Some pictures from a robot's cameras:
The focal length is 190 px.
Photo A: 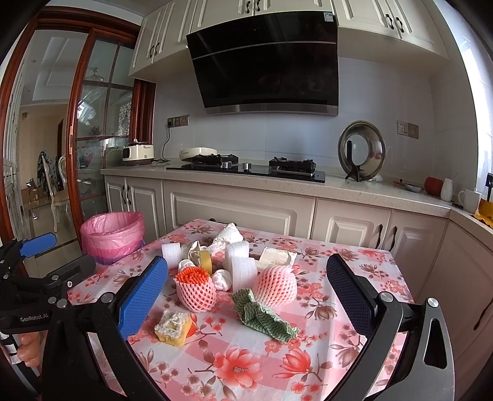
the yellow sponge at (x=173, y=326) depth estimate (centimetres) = 25.7
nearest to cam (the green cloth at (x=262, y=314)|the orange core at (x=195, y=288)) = green cloth
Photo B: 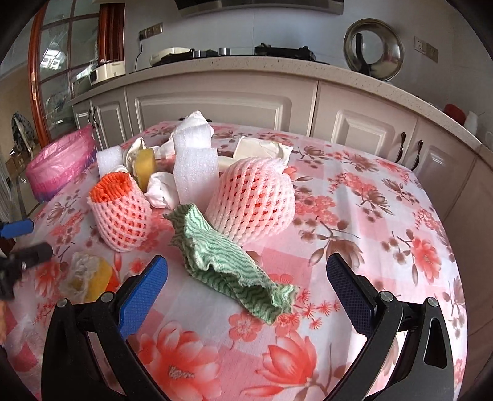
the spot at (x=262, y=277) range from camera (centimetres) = 13.6
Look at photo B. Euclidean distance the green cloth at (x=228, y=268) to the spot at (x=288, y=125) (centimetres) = 47.8
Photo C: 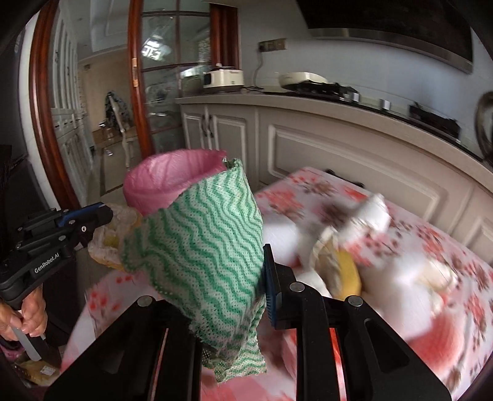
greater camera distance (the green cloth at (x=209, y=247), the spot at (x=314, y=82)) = spot at (x=314, y=82)
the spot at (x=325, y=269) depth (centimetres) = 20.9
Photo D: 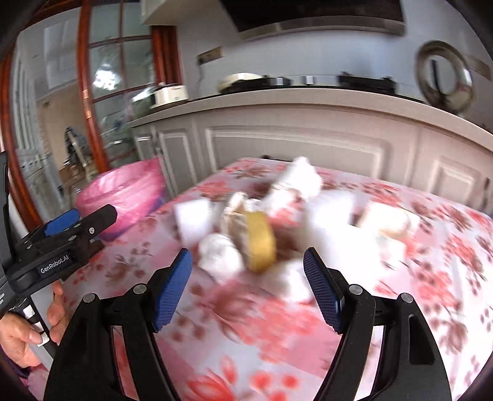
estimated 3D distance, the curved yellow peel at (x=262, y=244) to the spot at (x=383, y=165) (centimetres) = 39.2
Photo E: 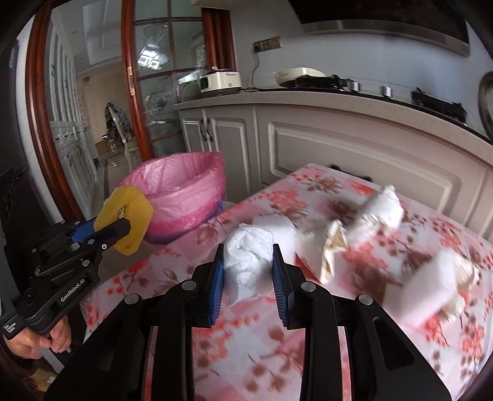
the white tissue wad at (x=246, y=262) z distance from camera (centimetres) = 10.7
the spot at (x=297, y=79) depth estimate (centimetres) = 63.5
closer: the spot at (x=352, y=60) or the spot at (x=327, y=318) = spot at (x=327, y=318)
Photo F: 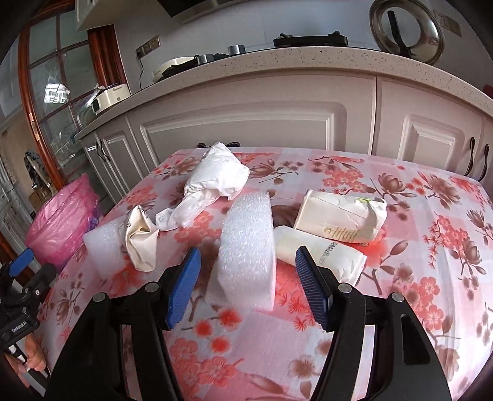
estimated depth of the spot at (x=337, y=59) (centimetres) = 21.7
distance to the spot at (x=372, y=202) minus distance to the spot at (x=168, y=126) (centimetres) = -34.2
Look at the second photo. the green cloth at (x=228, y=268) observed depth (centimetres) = 11.1
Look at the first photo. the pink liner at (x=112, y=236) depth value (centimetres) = 45.5
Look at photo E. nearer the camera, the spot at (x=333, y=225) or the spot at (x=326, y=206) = spot at (x=333, y=225)
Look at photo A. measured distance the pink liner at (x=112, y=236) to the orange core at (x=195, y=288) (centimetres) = 33.5
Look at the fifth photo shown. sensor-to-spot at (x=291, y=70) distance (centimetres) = 69.7
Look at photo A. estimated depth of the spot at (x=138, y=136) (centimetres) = 156.9
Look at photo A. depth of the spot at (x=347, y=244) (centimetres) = 63.6
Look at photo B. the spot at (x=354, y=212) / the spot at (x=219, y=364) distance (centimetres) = 25.6
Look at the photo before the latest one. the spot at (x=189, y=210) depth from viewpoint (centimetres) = 32.2
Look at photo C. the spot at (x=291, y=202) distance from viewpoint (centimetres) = 40.6
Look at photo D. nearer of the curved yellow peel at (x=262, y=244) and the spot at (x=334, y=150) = curved yellow peel at (x=262, y=244)
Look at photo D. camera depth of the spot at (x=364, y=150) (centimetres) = 39.1
